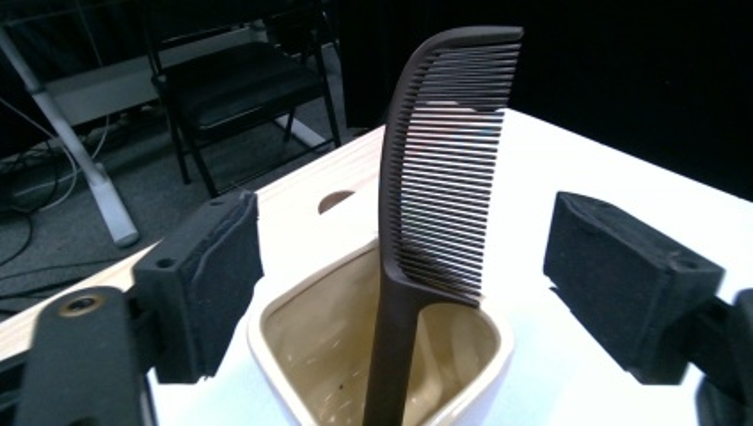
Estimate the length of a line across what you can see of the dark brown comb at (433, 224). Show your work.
Physical span ≈ 4.1 cm
Edge pixels: (378, 215), (485, 233)
Apparent span = sqrt((485 - 378)^2 + (233 - 215)^2) = 109 px
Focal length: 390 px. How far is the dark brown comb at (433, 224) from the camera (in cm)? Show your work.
Distance = focal length * physical span / apparent span = 390 * 4.1 / 109 = 14.7 cm
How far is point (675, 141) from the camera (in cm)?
89.3
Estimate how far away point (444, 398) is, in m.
0.225
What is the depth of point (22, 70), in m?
1.107
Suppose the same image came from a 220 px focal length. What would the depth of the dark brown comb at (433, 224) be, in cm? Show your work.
Distance = focal length * physical span / apparent span = 220 * 4.1 / 109 = 8.3 cm
